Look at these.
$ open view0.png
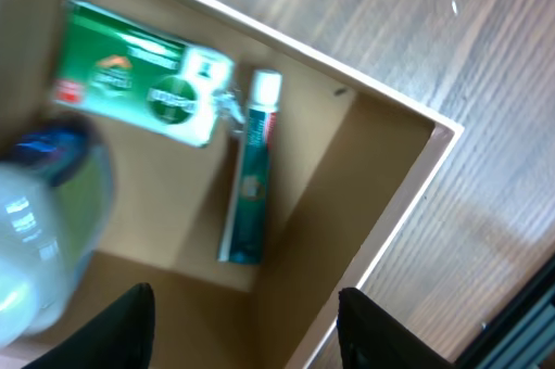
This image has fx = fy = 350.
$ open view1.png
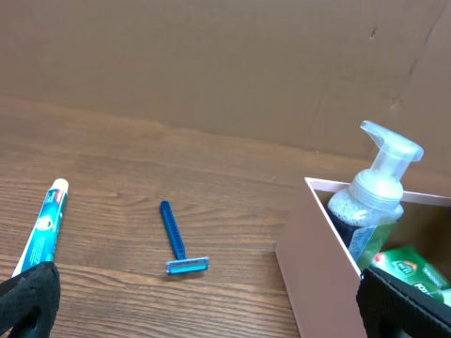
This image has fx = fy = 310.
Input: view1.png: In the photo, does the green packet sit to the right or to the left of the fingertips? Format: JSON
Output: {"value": "right"}
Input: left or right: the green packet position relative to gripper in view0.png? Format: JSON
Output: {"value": "left"}
